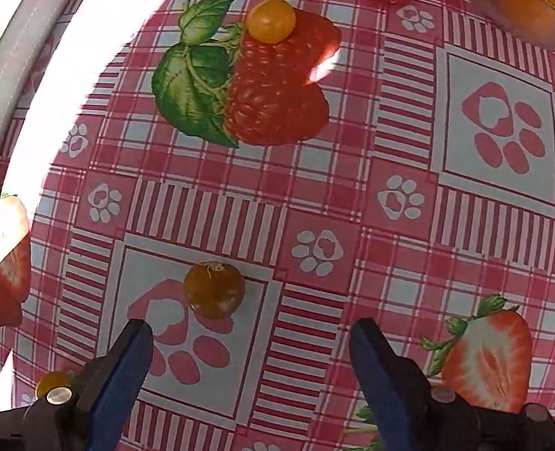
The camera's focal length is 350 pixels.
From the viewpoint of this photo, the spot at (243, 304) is 0.138 metres away.
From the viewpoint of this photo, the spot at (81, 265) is 0.146 metres away.
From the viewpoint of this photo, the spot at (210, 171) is 0.144 metres away.
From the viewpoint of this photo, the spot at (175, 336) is 0.139 metres away.
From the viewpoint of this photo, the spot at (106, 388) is 0.073 metres away.
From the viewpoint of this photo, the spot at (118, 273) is 0.144 metres away.
